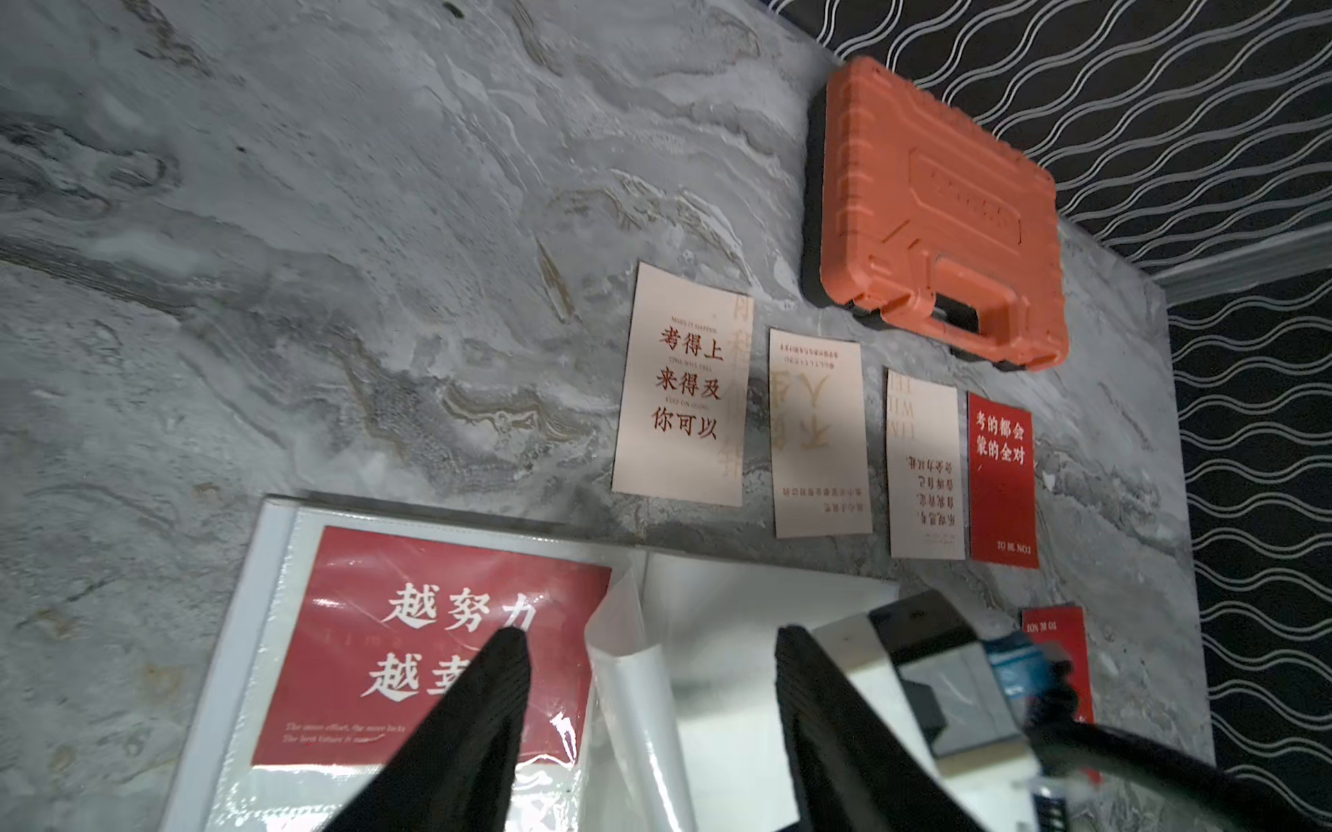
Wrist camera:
How long would the cream card seen at (691, 327) be if I held it up to a ruler? In centimeters, please. No need to be exact. Just the number.
14

How far does the cream card seen at (691, 327) lie from the point of view of this shot? In centimeters, please. No need to be exact. Just the number.
33

What's the depth of the red card seen at (1001, 455) in this frame? In centimeters, please. No need to be exact. Just the number.
45

